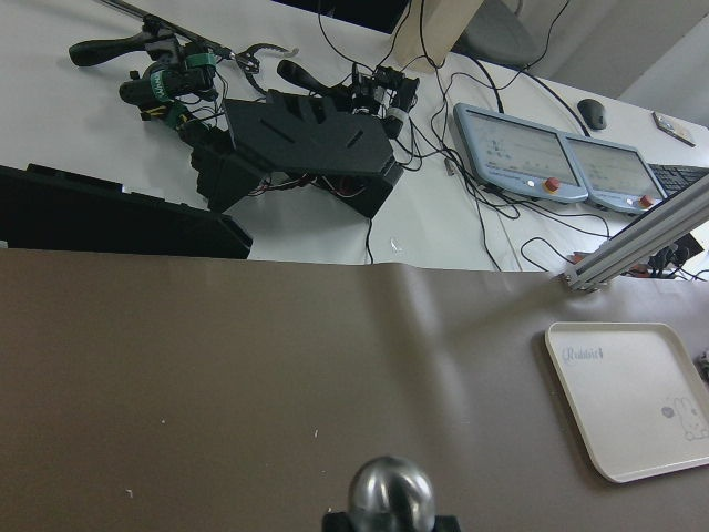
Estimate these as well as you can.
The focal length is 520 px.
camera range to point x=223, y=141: 0.676 m
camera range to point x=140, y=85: 0.692 m
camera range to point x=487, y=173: 1.016 m
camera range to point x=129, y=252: 0.573 m
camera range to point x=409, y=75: 1.127 m
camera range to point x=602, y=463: 0.656 m
